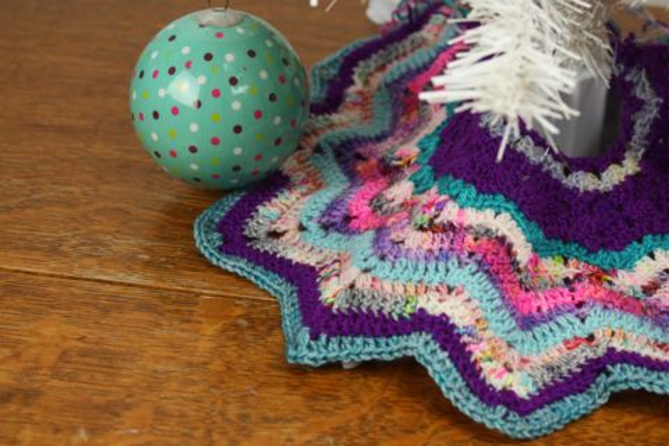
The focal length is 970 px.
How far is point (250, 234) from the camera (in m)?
0.43
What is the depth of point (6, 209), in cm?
43.9
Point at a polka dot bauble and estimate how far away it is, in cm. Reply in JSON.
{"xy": [219, 99], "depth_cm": 40.3}
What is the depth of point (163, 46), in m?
0.41
